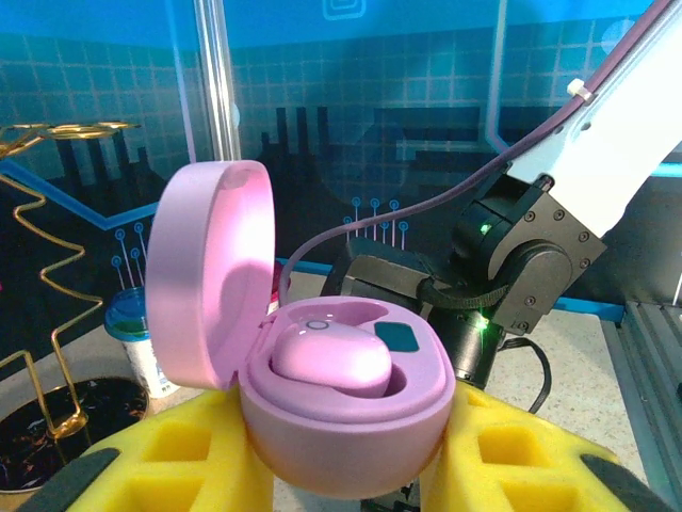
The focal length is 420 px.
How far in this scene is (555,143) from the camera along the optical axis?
244 mm

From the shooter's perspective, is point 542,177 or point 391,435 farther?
point 542,177

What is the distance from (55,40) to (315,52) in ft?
1.25

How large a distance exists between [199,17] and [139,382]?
0.63m

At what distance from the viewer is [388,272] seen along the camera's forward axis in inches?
9.94

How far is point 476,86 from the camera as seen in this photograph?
2.086ft

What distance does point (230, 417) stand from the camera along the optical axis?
2.72 inches

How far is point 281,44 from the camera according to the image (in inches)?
28.80

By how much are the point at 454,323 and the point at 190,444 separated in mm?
222

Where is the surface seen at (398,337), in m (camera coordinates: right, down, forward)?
(0.012, 0.017, 0.084)

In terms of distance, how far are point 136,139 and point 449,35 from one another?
516mm

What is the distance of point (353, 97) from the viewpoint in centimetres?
71.7

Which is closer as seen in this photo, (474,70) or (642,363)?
(642,363)

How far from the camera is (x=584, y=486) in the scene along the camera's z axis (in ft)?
0.18

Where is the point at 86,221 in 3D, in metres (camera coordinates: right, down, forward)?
(-0.372, -0.050, 0.602)

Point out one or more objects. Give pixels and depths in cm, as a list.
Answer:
- pocket (396, 380): 7.4 cm
- open lilac charging case (339, 437): 6.0 cm

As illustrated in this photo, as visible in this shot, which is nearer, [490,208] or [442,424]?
[442,424]

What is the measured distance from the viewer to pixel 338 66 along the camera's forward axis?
2.325 ft
